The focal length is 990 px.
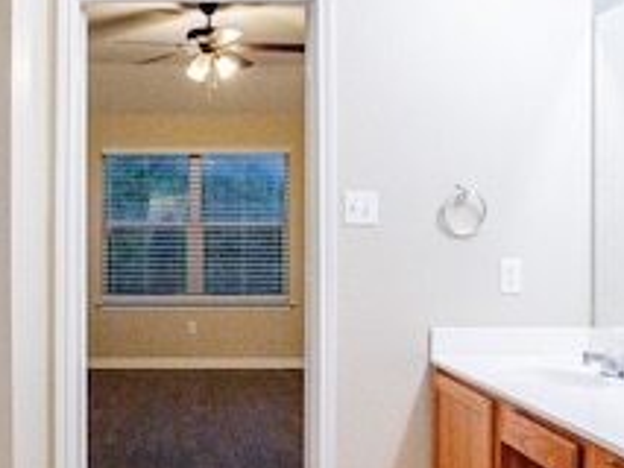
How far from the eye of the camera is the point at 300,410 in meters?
6.80

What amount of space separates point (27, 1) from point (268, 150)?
585 centimetres

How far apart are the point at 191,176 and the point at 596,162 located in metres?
5.52

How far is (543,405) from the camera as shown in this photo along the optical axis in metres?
2.52

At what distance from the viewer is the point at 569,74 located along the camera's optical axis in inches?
135

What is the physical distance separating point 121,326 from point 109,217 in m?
0.96

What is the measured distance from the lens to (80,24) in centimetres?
325

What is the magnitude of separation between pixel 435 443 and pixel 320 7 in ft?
4.87

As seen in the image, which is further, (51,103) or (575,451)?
(51,103)

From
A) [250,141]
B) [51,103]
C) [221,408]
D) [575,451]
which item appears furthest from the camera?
[250,141]

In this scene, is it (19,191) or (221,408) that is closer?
(19,191)

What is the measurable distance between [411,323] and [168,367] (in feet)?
18.2

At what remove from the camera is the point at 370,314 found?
10.9 feet

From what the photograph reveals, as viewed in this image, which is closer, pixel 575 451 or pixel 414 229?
pixel 575 451

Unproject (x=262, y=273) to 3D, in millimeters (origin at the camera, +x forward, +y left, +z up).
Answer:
(8862, 468, -357)

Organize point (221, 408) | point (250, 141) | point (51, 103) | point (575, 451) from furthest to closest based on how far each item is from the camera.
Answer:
point (250, 141) > point (221, 408) > point (51, 103) > point (575, 451)

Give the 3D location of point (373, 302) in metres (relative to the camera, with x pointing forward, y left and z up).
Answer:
(3.33, -0.19, -0.23)

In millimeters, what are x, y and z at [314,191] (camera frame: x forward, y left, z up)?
(3311, 1, 140)

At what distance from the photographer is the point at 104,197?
27.6ft

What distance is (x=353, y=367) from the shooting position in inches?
131

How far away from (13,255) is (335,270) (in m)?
1.17

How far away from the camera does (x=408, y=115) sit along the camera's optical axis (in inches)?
132

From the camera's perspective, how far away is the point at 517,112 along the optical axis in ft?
11.2
